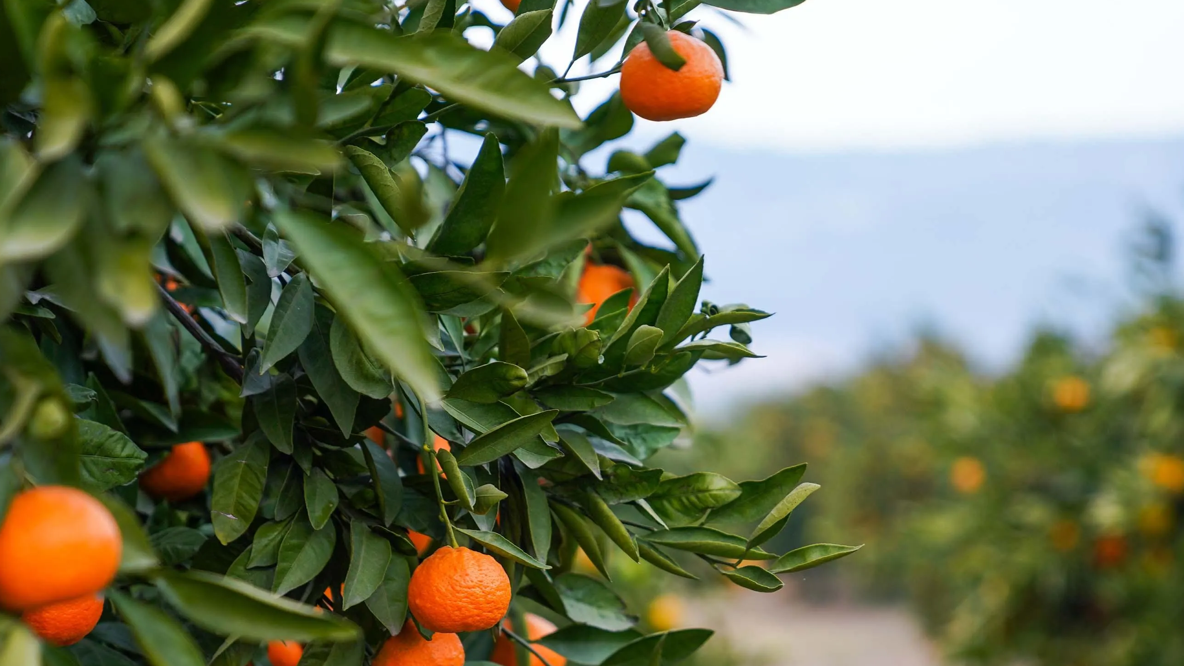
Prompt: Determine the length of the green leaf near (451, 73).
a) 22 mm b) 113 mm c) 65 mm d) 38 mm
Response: b) 113 mm

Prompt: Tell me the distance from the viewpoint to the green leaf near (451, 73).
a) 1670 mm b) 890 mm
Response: b) 890 mm

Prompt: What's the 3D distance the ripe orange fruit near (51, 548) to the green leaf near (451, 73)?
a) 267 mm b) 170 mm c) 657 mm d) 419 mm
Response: a) 267 mm

